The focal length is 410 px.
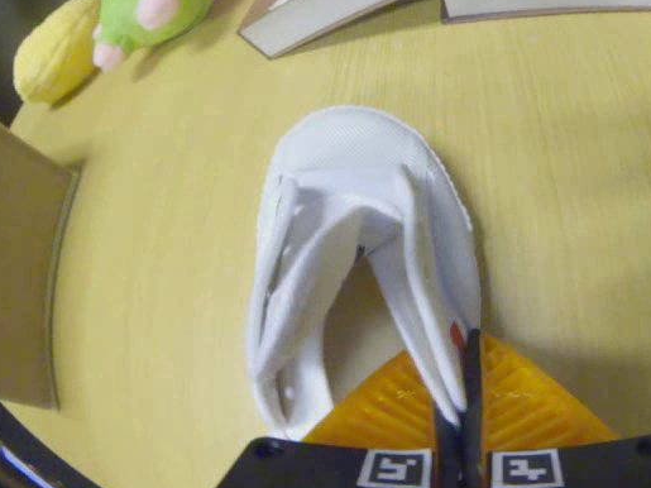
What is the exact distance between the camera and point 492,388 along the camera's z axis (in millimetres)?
111

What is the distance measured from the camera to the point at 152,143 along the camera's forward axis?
327 millimetres

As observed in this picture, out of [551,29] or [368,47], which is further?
[368,47]

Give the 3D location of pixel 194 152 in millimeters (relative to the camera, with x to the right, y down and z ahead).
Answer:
(-103, -72, 297)

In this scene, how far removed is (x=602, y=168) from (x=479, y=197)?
0.065 meters

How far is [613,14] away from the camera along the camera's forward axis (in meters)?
0.182

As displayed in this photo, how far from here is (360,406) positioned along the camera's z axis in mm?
111

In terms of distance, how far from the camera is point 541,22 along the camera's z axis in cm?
20.6

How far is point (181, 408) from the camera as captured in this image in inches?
9.34

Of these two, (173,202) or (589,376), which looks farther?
(173,202)

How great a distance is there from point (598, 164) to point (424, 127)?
0.100 meters

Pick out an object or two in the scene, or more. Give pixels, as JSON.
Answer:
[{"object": "shoe", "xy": [362, 242]}, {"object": "yellow plush", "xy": [53, 48]}]

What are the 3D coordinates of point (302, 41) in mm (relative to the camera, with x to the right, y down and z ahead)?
(-27, -167, 275)

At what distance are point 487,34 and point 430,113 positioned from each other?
81mm

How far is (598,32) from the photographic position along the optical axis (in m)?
0.184

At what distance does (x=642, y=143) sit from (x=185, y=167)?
299mm

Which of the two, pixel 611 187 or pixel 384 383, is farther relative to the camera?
pixel 611 187

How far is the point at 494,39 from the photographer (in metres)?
0.218
